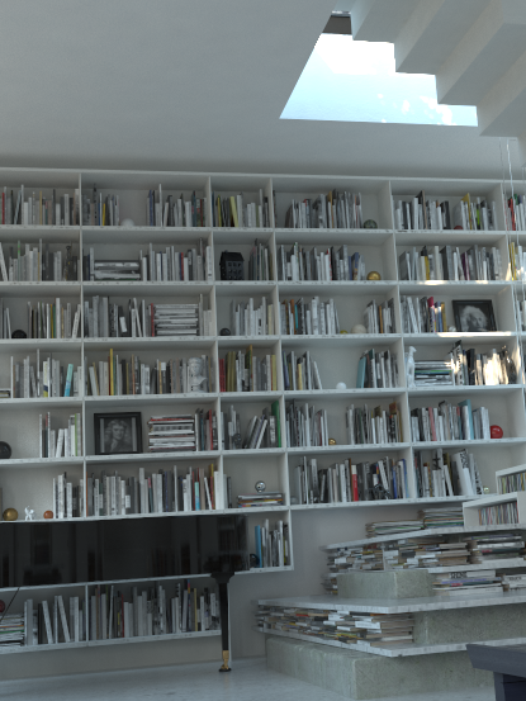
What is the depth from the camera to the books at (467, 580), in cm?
526.1
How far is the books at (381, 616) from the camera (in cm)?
473.6
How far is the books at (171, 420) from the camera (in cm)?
724.5
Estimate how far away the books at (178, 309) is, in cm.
743.2
